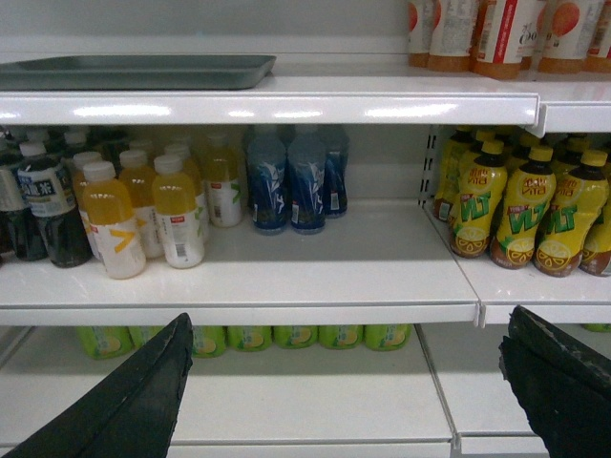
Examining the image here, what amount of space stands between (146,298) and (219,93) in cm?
32.9

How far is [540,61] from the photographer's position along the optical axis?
0.630m

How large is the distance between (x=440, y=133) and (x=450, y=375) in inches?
19.38

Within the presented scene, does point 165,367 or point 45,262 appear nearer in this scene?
point 165,367

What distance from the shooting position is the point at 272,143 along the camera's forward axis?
678mm

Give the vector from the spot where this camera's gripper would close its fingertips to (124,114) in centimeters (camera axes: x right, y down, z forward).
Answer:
(-21.1, -15.3, 30.9)

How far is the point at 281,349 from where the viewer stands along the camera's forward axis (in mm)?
819

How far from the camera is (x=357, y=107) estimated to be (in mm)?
414

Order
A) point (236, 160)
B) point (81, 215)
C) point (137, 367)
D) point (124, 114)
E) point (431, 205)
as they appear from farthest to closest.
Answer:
point (431, 205) > point (236, 160) > point (81, 215) > point (124, 114) > point (137, 367)

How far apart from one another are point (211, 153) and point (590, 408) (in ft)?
2.275

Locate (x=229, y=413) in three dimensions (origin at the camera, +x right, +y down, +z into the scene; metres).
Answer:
(-0.150, 0.324, 0.693)

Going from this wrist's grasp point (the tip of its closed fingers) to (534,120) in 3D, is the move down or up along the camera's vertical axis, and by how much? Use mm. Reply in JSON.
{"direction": "up", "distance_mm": 151}

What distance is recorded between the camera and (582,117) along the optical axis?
0.425 meters

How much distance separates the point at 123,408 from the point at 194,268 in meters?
0.592

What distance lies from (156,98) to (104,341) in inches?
22.30

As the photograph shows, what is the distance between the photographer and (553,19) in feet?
1.966

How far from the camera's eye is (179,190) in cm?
58.0

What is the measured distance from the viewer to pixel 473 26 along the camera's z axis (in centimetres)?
56.2

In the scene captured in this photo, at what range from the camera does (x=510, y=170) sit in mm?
598

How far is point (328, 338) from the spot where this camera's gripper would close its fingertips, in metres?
0.727

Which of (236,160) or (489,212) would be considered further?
(236,160)

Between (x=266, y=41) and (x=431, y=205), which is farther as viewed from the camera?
(x=431, y=205)

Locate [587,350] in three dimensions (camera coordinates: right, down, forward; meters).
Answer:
(0.059, 0.025, 0.081)

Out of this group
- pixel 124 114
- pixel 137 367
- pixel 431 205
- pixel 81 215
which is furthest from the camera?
pixel 431 205

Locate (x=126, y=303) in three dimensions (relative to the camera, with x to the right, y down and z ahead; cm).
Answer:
(-27.3, 10.0, 56.1)

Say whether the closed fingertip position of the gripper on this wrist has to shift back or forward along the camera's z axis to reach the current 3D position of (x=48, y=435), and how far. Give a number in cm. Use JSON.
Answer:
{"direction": "back", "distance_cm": 3.9}

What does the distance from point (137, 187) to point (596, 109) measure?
0.618 metres
